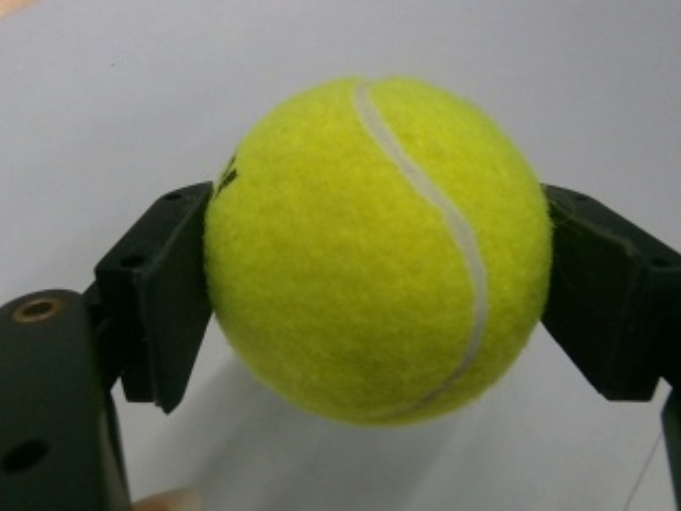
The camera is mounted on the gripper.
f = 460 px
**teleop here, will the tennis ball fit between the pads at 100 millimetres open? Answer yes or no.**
Yes

